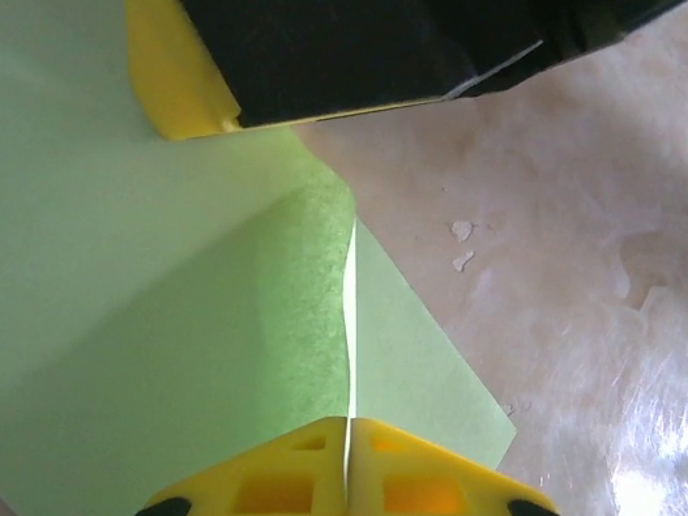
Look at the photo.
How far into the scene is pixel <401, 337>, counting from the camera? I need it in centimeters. 14.2 cm
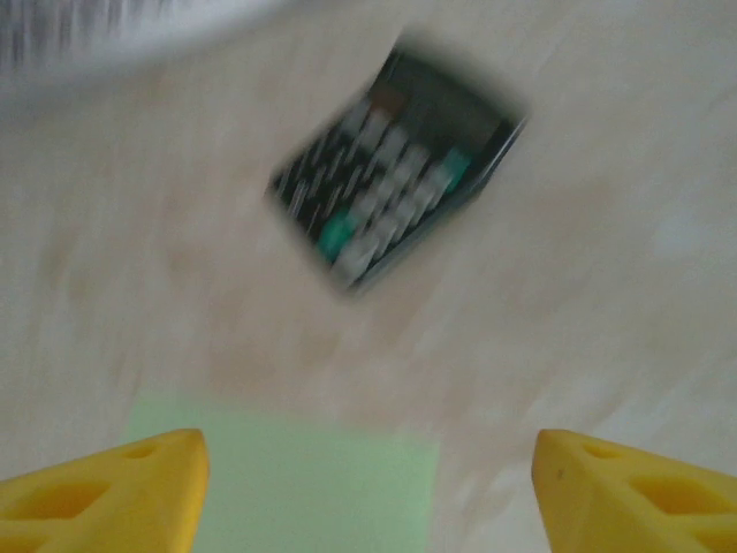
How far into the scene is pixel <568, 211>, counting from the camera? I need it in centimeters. 25.9 cm
